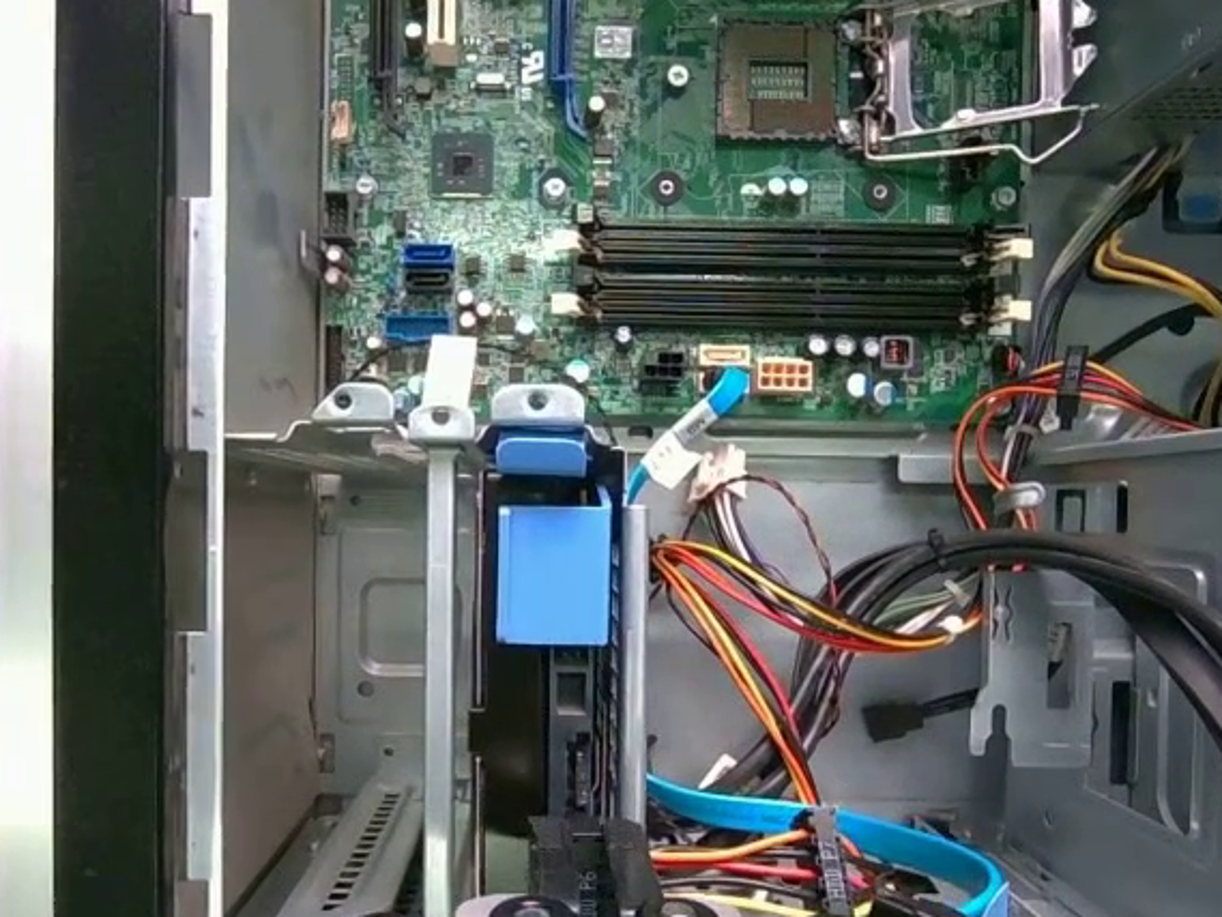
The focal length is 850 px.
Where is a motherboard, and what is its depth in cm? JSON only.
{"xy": [623, 192], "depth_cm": 29.7}
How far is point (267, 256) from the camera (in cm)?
25.1
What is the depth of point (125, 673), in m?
0.143
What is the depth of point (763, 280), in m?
0.293
